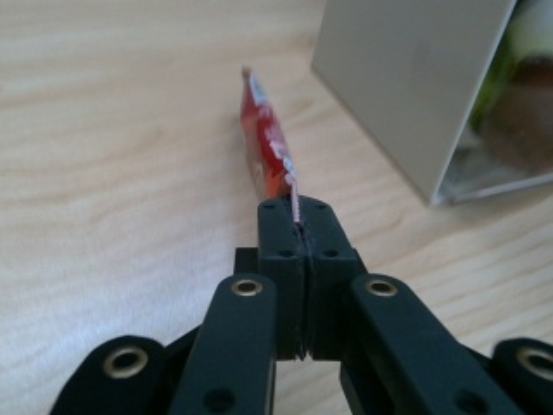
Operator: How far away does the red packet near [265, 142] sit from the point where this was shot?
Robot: 149 mm
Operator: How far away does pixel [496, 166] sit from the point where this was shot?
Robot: 175 mm
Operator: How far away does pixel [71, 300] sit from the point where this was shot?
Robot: 139 mm
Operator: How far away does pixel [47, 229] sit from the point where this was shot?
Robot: 153 mm
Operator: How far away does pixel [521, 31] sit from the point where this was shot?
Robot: 157 mm
